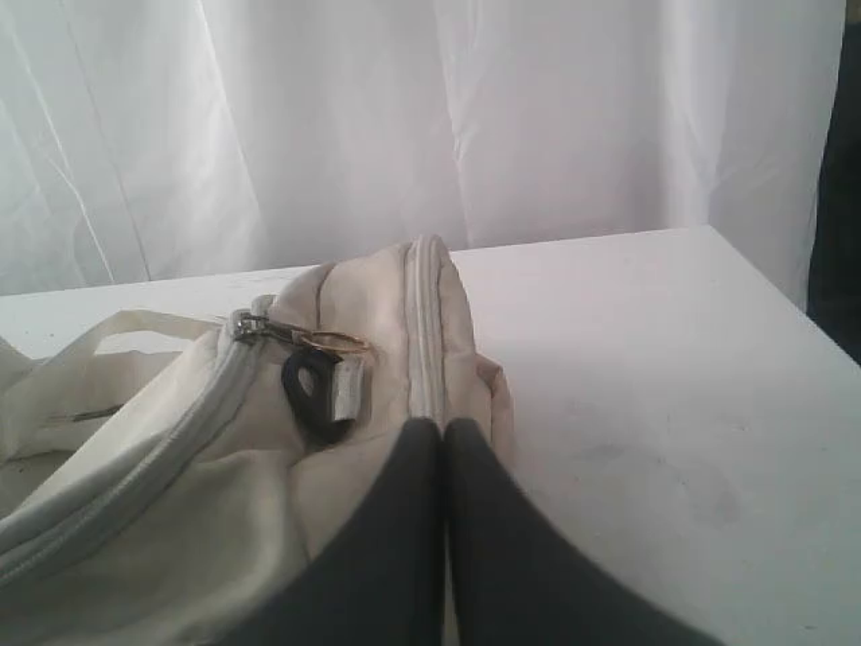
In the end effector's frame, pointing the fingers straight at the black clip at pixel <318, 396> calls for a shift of 45 mm to the left and 58 mm down.
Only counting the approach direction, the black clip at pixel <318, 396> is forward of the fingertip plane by 138 mm.
